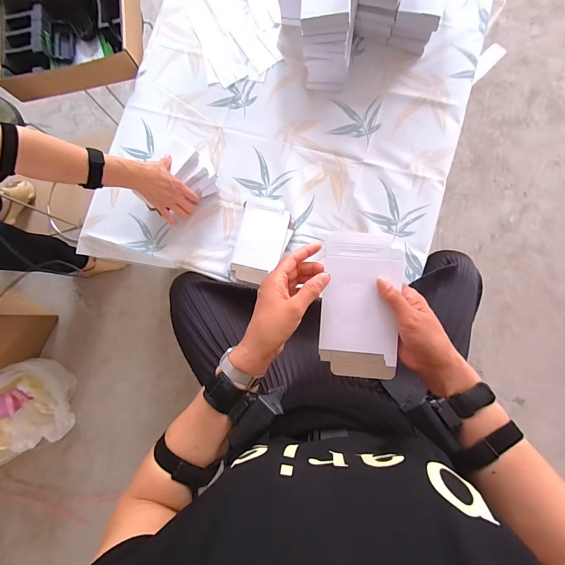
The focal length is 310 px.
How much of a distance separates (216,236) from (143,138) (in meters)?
0.327

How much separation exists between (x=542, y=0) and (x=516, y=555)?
189.1cm

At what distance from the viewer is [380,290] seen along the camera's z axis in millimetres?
395

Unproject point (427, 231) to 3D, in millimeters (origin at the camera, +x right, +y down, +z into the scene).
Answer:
(308, -109, 662)

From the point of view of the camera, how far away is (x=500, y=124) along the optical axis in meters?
1.175

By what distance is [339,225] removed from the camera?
2.246 ft

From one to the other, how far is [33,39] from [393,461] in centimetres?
120.0

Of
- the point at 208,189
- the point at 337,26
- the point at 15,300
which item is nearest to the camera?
the point at 337,26

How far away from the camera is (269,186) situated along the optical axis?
2.361 feet

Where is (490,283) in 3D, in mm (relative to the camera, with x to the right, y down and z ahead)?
(732, 2, 1094)

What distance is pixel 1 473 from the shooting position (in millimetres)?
1156

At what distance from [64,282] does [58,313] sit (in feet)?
0.418

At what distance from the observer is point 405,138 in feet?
2.278

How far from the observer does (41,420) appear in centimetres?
108.4

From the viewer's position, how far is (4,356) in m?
1.098

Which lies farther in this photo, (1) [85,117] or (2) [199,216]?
(1) [85,117]

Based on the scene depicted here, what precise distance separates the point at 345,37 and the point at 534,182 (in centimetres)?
95.0

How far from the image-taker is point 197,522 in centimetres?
32.6

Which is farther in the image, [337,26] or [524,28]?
[524,28]

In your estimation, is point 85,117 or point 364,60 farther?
point 85,117

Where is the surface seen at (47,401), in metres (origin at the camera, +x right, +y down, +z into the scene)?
(-0.826, 0.417, 1.090)

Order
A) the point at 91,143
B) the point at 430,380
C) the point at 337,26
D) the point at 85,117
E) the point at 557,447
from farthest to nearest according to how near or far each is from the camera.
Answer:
the point at 85,117 → the point at 91,143 → the point at 557,447 → the point at 337,26 → the point at 430,380

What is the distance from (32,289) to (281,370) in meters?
1.073
